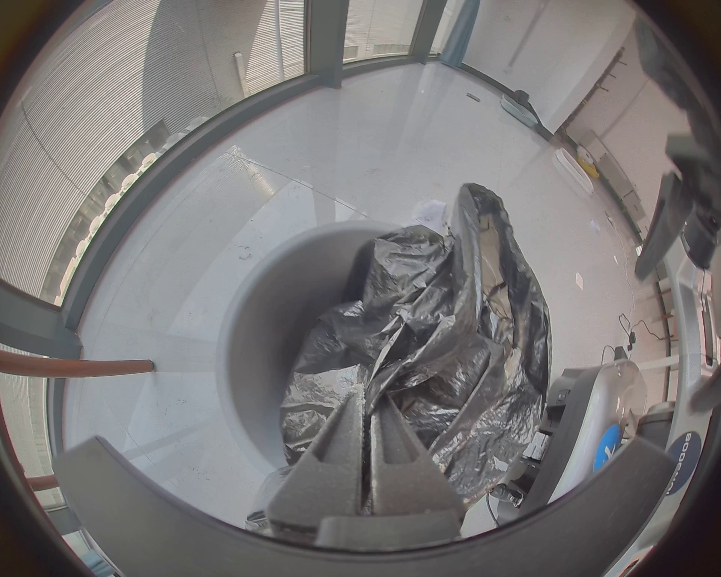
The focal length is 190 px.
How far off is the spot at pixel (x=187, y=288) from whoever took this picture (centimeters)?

36.0 cm.

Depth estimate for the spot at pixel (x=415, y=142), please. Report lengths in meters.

I'd say 0.603 m.

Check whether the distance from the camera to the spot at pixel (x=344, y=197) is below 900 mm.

Yes

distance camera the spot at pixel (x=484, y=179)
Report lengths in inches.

Around 23.2 in.

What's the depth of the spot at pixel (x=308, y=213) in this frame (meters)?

I'd estimate 0.456 m.

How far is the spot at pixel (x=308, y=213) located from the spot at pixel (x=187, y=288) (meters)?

I get 0.343 m.

